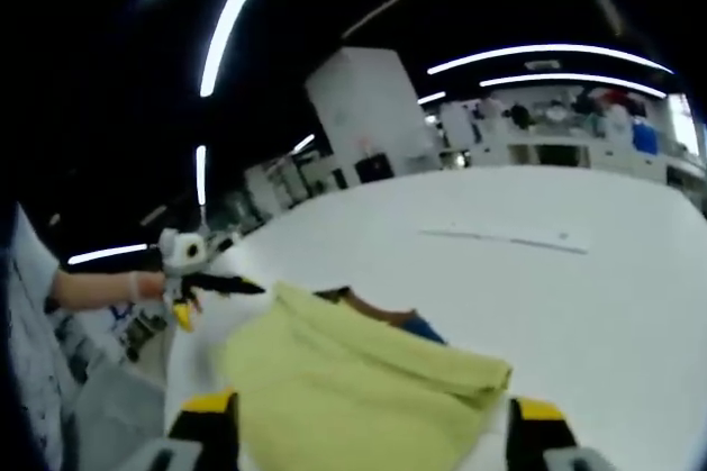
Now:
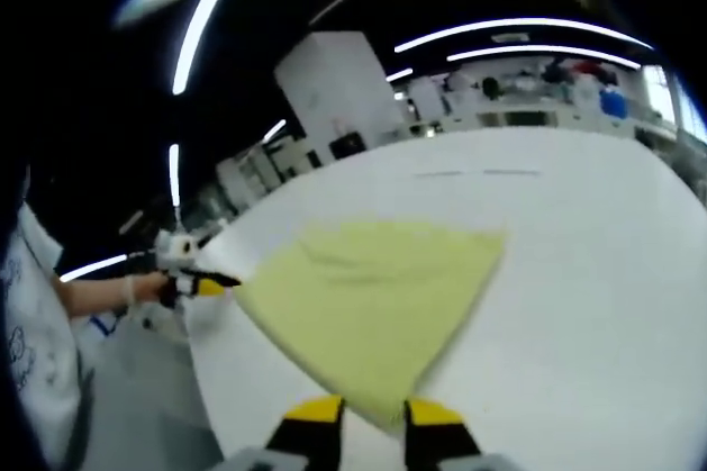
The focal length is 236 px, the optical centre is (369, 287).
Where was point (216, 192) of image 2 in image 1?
[242, 197]
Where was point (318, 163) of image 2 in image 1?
[344, 183]
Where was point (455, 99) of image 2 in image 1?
[486, 127]
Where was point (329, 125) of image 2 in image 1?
[356, 145]
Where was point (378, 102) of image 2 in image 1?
[406, 125]
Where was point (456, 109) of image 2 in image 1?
[486, 138]
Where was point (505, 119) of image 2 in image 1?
[535, 153]
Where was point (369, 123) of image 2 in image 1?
[396, 146]
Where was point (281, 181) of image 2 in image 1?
[306, 195]
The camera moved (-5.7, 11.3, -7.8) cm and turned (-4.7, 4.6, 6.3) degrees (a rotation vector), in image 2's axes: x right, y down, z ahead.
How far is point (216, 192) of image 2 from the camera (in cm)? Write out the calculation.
In image 1: (242, 197)
Lens distortion: too large to triangulate
Depth by eye ≈ 423.4 cm
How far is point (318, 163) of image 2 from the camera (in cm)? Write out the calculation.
In image 1: (344, 183)
Lens distortion: too large to triangulate
Depth by eye ≈ 291.6 cm
